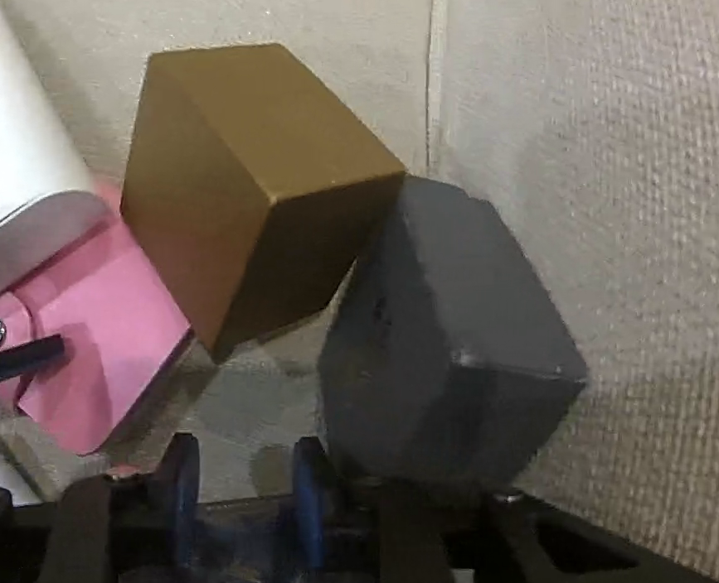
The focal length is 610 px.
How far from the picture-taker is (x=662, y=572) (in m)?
0.068

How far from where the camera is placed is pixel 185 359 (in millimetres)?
197

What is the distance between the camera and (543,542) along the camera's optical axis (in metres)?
0.084

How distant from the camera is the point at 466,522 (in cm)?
8.8

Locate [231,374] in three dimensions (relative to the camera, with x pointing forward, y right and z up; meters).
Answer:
(0.198, -0.041, -0.027)

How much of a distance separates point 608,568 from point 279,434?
135 millimetres

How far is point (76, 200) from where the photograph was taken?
0.563 ft

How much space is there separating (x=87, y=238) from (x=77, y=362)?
41 millimetres

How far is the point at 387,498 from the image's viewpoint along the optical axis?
92 mm

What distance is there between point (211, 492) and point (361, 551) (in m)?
0.119

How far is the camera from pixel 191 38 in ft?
0.690

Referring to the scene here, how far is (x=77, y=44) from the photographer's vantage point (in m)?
0.208

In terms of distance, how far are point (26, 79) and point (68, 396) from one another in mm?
111

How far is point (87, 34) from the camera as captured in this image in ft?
0.684

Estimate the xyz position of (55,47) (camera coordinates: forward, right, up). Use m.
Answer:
(0.207, -0.113, 0.097)

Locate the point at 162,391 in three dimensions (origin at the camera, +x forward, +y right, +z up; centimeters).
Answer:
(19.4, -6.4, -3.3)
